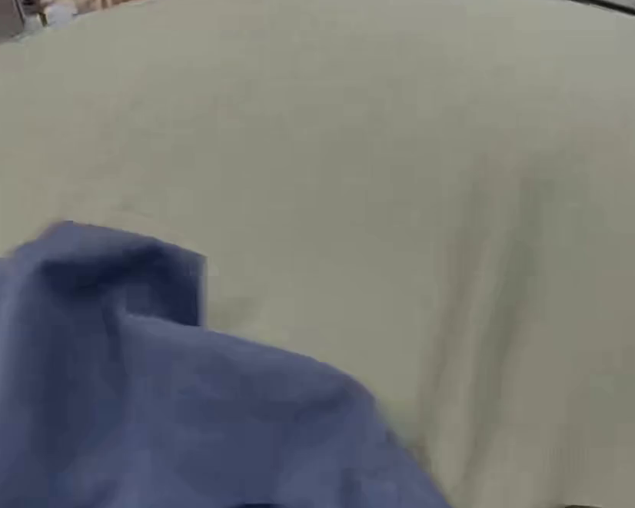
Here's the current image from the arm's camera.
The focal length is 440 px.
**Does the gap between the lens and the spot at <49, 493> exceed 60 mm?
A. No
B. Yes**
B. Yes

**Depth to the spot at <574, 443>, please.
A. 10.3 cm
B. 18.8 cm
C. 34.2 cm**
A. 10.3 cm

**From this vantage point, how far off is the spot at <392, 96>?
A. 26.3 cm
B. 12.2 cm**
A. 26.3 cm

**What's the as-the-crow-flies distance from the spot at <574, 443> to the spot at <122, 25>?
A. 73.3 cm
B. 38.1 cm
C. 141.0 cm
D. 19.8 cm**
A. 73.3 cm

